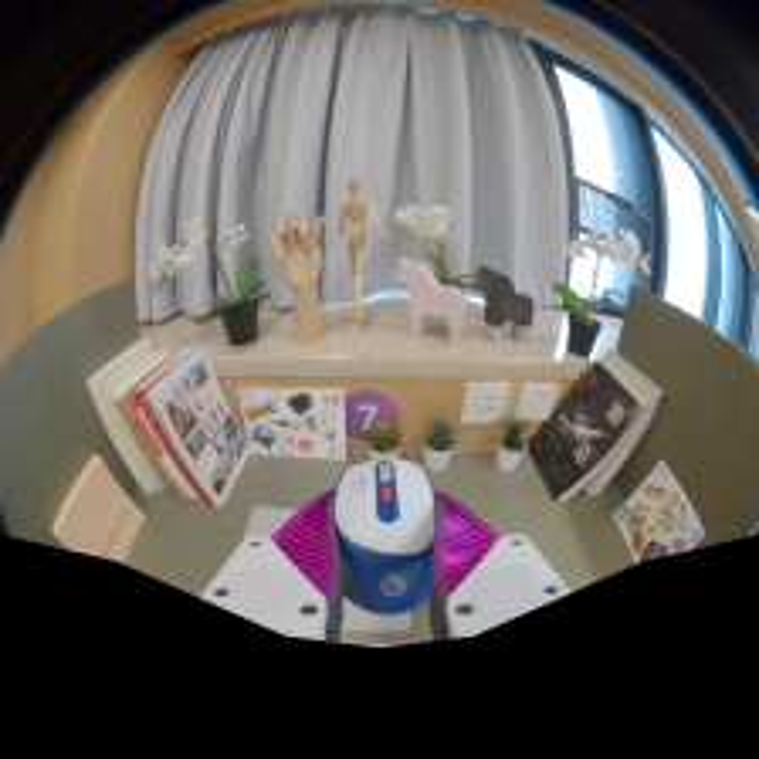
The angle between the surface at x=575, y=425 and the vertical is 26 deg.
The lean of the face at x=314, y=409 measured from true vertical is 9 deg.
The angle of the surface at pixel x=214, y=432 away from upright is 14 deg.
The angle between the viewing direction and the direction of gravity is 62 deg.
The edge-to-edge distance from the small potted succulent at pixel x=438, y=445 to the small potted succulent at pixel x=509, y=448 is 9 centimetres.
